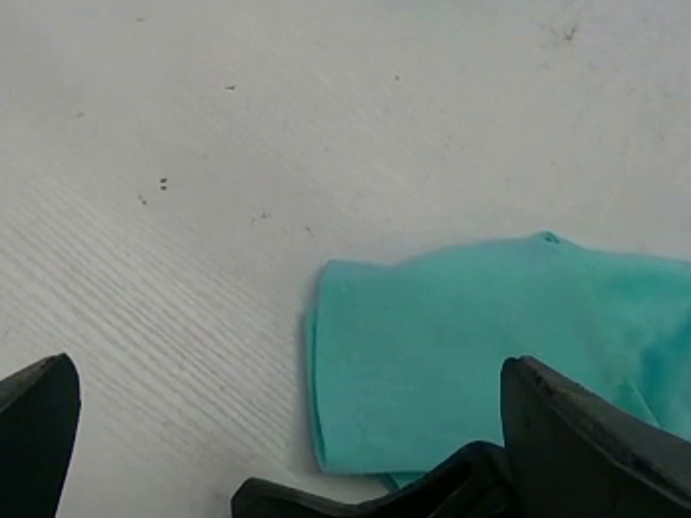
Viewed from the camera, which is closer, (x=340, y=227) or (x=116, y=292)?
(x=116, y=292)

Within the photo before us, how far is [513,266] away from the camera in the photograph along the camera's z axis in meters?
0.313

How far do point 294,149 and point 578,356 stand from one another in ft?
0.472

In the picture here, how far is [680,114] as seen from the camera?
39.3cm

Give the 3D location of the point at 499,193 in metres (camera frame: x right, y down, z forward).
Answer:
(0.068, -0.029, 0.352)

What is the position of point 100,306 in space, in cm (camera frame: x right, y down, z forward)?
(-9.2, 1.8, 29.0)

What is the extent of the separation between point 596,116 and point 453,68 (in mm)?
75

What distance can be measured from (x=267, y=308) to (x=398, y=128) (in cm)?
10.0

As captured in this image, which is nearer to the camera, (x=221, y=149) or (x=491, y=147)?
(x=221, y=149)

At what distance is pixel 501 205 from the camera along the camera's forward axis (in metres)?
0.351

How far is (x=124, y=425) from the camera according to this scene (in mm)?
283

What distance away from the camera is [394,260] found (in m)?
0.330

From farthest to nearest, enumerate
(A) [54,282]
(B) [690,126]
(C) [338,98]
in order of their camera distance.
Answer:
1. (B) [690,126]
2. (C) [338,98]
3. (A) [54,282]

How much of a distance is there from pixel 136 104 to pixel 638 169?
23.4 centimetres

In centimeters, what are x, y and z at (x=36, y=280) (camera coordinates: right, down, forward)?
(-11.5, 0.8, 28.6)

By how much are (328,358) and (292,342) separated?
0.019m

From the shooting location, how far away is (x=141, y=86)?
12.38 inches

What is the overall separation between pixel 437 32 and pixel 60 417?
277mm

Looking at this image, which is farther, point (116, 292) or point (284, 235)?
point (284, 235)

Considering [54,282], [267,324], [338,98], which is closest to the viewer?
[54,282]

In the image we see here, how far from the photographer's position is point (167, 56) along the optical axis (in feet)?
1.053

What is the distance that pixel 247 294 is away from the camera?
0.308 metres

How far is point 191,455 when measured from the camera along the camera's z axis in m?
0.288
